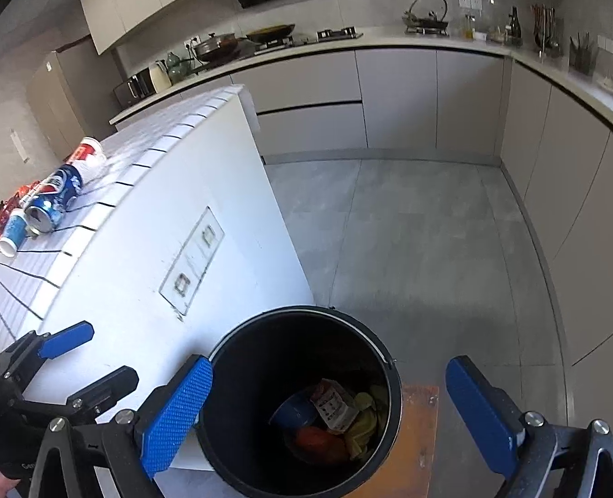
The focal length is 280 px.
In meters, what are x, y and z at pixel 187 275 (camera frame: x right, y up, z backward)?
(-0.199, -0.041, -0.439)

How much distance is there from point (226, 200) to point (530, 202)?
52.56 inches

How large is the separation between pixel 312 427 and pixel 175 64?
254.0 centimetres

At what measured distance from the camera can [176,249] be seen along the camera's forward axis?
41.4cm

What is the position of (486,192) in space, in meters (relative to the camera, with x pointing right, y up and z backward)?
(1.004, 0.345, -1.340)

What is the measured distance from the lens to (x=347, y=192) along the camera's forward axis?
1560 mm

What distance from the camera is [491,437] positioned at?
0.185 feet

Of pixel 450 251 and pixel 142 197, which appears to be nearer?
pixel 142 197

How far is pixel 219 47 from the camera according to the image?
60.09 inches

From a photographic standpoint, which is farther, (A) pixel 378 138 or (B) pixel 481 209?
(A) pixel 378 138

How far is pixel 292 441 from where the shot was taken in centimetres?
37.9

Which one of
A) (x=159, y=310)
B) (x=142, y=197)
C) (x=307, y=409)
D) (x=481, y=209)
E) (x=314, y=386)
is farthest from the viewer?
(x=481, y=209)

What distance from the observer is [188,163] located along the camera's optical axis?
0.407m

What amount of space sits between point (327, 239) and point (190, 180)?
0.969 m

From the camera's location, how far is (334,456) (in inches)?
13.97

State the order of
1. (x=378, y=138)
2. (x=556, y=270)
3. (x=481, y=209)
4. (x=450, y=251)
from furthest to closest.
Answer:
(x=378, y=138) → (x=481, y=209) → (x=450, y=251) → (x=556, y=270)

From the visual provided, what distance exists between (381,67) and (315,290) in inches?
47.89

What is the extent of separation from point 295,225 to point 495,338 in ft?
3.527

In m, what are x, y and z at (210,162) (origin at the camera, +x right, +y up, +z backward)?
(-0.174, 0.157, -0.469)

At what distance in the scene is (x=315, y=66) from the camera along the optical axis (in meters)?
1.338

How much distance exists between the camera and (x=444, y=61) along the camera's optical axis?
110.9 centimetres

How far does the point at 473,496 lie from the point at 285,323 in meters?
0.855

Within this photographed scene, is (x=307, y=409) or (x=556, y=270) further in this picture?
(x=556, y=270)
